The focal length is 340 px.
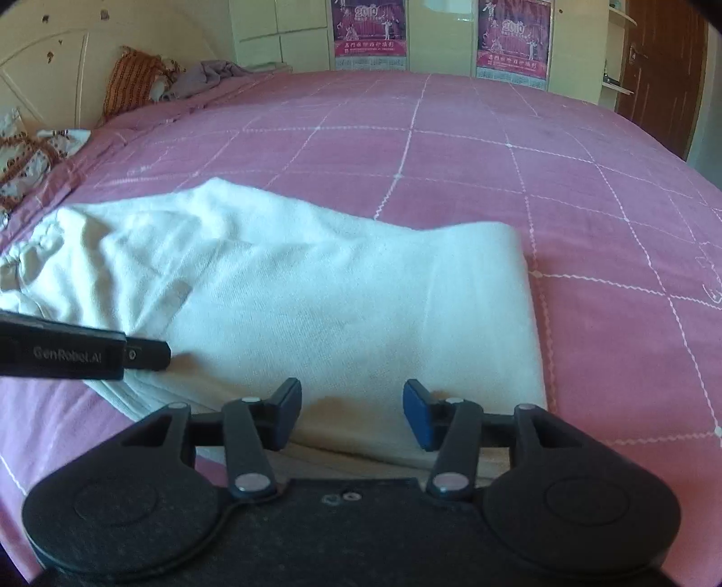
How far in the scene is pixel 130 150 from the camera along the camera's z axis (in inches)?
23.63

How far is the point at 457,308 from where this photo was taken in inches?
8.25

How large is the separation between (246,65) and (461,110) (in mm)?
1689

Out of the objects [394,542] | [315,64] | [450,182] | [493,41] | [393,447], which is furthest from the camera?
[315,64]

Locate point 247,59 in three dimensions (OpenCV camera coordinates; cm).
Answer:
(-63.5, -148.0, 152.7)

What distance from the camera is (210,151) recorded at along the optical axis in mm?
496

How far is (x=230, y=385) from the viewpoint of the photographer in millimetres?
182

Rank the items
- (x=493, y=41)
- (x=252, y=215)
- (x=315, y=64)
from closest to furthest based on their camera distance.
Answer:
(x=252, y=215), (x=493, y=41), (x=315, y=64)

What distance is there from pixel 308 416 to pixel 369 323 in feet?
0.235

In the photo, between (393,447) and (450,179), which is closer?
(393,447)

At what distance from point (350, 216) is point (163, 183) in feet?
1.141

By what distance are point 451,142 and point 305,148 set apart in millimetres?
215

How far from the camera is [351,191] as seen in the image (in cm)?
35.7

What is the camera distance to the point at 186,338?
21.0cm

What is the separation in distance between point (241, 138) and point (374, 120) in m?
0.232

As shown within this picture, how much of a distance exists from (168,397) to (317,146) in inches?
15.94

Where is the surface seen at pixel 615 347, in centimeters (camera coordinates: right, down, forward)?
(19.0, 2.9, 18.9)

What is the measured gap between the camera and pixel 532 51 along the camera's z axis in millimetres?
1172

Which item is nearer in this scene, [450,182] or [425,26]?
[450,182]

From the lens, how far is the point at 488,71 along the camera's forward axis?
1.339 meters

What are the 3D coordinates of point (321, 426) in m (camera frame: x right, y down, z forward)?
(-0.016, 0.060, 0.164)

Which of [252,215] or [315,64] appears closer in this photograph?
[252,215]

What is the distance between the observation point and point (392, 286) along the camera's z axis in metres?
0.230
